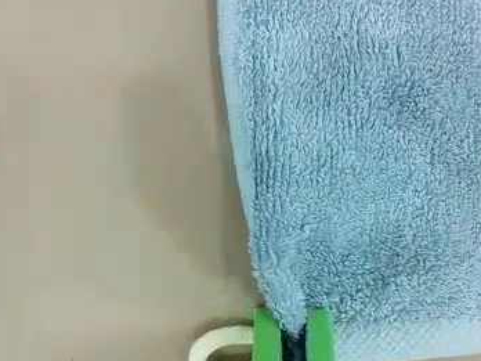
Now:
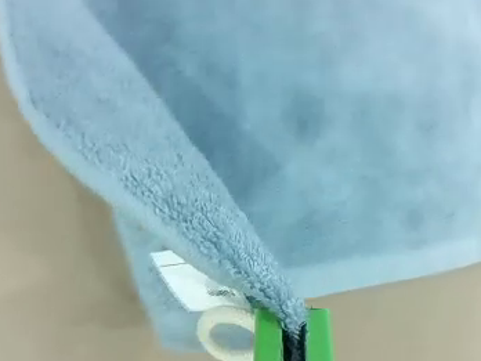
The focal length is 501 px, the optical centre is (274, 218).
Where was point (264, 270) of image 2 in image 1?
moved
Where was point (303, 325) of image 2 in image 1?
on the gripper
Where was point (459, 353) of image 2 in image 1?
out of view
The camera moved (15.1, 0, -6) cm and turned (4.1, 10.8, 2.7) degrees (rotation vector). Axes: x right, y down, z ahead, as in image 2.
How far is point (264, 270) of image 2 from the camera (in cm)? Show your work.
Match in image 1: it moved, so can't triangulate
Depth ≈ 14.0 cm
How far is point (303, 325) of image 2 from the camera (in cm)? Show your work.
Match in image 1: it moves with the camera, so can't triangulate
Depth ≈ 14.0 cm
